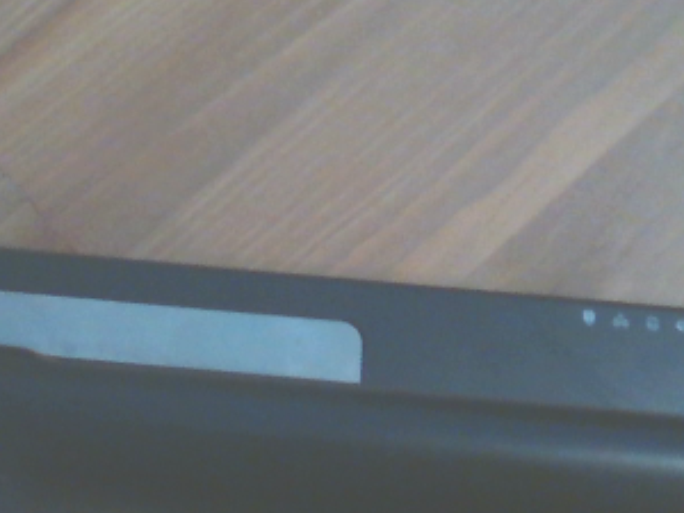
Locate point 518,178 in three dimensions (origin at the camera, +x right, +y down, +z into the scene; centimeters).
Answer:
(3.5, -1.6, 28.1)

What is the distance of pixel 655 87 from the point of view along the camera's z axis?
0.29m

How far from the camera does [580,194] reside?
0.28 metres

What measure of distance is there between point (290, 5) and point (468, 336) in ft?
0.26

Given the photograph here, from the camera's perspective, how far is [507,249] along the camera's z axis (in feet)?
0.91

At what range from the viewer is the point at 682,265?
0.28m

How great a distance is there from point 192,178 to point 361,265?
0.124 ft

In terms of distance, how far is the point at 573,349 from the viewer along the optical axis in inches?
10.06

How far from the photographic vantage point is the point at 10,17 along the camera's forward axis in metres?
0.28

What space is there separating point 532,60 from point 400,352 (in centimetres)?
7.3

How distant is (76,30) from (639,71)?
4.52 inches

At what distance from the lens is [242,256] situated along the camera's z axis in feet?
0.89

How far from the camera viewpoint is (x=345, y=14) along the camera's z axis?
0.28 meters

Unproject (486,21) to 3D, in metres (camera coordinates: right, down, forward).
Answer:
(0.029, -0.048, 0.287)

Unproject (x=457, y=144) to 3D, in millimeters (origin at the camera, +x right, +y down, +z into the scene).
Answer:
(23, -23, 281)

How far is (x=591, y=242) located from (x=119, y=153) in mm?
96

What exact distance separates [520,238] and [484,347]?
3.4cm

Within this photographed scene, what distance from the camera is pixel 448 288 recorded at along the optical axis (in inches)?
10.10
